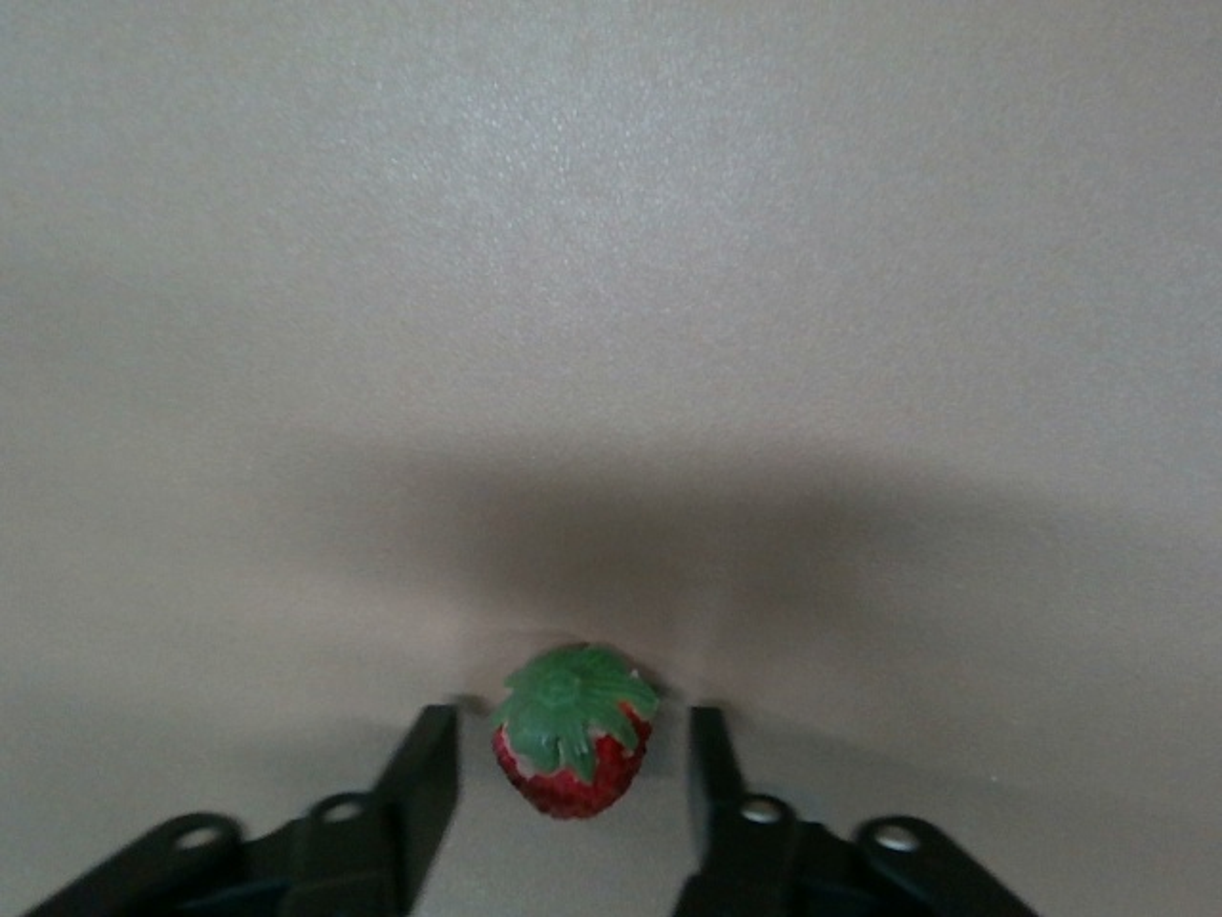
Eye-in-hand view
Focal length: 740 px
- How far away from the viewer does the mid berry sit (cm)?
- 13.7 cm
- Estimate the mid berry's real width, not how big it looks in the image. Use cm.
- 3.0 cm
